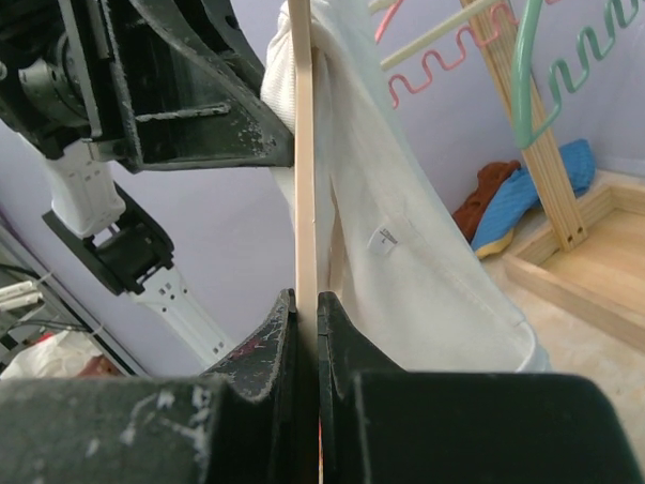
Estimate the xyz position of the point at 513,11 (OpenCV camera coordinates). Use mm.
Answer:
(240, -289, 519)

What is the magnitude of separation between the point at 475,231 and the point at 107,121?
0.72 m

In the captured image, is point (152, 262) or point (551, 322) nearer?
point (152, 262)

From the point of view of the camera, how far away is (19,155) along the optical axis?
2.276ft

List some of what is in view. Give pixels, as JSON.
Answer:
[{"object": "t-shirt", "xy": [392, 239]}]

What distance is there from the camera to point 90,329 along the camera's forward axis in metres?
0.81

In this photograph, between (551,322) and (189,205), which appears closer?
(551,322)

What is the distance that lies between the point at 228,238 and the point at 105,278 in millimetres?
366

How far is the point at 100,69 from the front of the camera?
0.19m

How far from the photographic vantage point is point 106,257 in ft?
1.60

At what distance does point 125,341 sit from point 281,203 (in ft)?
1.39

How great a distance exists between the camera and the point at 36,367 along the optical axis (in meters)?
0.88

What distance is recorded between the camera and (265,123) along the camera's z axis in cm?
16.0

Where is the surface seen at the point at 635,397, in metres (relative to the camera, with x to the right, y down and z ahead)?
(0.350, 0.174, 0.461)

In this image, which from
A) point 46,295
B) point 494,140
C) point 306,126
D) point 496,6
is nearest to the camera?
point 306,126

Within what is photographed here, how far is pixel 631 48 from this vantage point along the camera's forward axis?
681mm

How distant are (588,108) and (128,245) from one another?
34.12 inches

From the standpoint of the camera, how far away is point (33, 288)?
0.74 m
